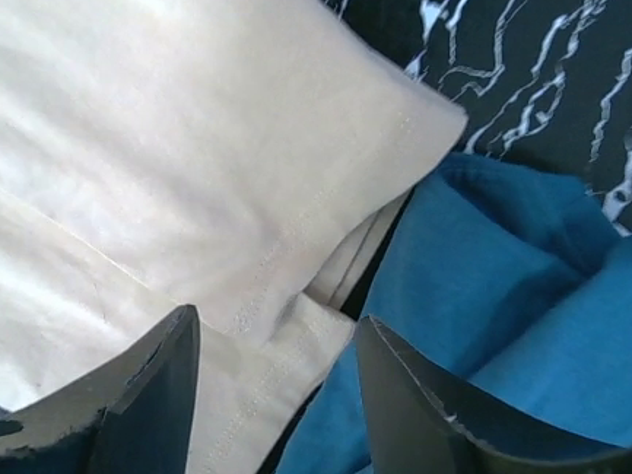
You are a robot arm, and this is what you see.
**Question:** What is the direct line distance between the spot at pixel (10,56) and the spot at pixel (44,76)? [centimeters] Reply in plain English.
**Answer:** Close to 1.3 cm.

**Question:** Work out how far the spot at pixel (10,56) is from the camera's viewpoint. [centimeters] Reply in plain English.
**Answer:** Looks like 20.4 cm.

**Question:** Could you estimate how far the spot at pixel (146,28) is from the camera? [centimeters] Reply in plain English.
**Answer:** Somewhere near 20.9 cm.

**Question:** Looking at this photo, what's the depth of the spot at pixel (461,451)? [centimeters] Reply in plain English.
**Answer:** Maybe 6.6 cm.

